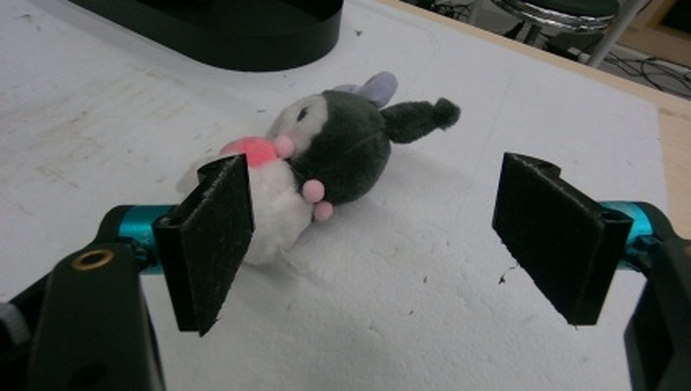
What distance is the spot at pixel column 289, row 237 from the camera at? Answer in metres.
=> 0.156 m
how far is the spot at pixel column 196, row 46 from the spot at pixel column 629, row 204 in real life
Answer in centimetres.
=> 27.8 cm
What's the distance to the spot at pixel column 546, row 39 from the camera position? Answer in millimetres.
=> 1857 mm
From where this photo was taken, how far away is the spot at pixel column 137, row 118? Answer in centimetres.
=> 22.5 cm
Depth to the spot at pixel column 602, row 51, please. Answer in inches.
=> 60.5 in
